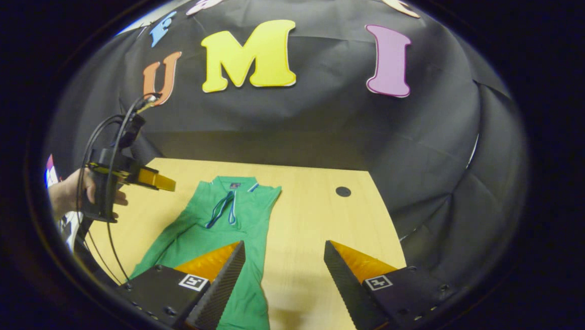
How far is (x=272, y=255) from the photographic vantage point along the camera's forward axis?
0.305 meters

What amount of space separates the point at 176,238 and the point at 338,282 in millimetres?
407

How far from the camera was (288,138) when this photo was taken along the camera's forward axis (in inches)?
22.24

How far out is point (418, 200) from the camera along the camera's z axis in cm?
50.9

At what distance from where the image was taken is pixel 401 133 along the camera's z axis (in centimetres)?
46.9

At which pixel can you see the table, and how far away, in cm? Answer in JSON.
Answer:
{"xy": [309, 220], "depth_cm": 41.0}

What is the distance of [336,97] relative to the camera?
1.453 feet

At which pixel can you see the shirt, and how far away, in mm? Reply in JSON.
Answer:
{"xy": [213, 225], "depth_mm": 362}

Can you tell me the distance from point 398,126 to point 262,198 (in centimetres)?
53.3

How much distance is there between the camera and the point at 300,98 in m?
0.464

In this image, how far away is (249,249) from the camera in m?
0.313

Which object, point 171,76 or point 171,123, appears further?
point 171,123

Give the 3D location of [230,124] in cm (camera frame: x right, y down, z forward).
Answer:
(-22.4, -16.9, 54.2)

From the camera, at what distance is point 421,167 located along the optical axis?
473mm

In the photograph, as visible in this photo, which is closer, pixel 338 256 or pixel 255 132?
pixel 338 256

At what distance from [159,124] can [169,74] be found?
0.280 m

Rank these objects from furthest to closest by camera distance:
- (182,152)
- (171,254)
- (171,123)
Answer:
(182,152)
(171,123)
(171,254)

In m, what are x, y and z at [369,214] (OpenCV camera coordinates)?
(0.233, 0.164, 0.426)

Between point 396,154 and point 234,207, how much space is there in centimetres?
59.8
